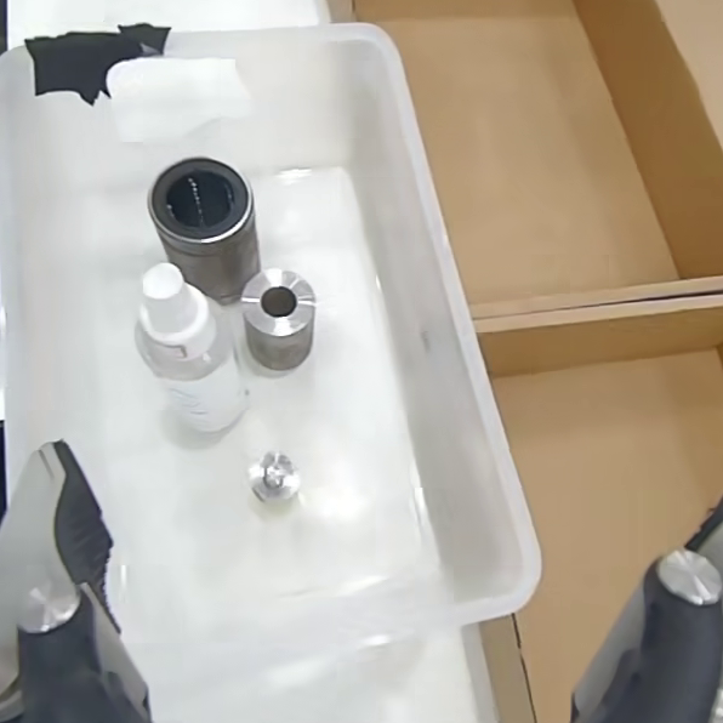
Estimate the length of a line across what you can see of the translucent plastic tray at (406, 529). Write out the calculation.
Real size ≈ 19.1 cm
Opposite edges: (6, 382), (461, 293)
Size in pixels = √((461 - 6)² + (382 - 293)²) = 464 px
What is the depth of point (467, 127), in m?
0.410
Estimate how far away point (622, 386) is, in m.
0.370
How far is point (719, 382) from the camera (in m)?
0.381
